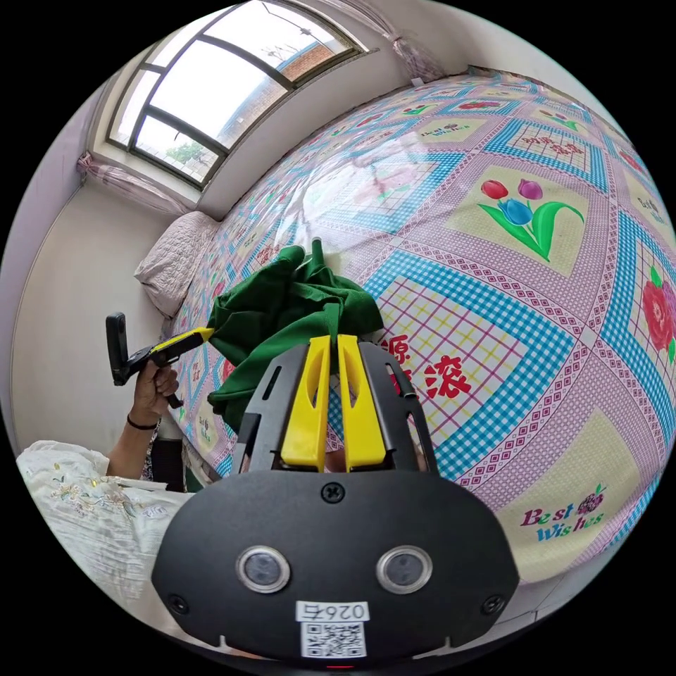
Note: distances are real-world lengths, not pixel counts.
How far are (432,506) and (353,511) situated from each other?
2.2cm

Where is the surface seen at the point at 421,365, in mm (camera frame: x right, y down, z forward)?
(83, 24, 192)

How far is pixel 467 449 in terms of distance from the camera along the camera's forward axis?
0.462ft

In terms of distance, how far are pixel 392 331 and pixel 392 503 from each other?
0.639 feet

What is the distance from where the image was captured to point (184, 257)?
1377 millimetres

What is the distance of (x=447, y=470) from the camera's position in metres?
0.145

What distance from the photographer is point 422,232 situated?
236mm

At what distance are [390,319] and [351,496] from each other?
205mm

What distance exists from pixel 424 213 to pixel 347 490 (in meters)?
0.330

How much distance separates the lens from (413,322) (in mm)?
212

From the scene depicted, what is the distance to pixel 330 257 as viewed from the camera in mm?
343

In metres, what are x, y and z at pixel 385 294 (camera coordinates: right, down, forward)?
(0.057, -0.059, 0.244)

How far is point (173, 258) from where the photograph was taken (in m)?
1.315

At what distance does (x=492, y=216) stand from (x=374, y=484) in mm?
306

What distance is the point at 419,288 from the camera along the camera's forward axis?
21.9 centimetres

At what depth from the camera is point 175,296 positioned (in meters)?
1.353

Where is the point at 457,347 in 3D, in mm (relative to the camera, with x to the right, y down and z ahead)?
(115, 6, 176)

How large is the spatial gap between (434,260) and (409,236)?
0.207 feet
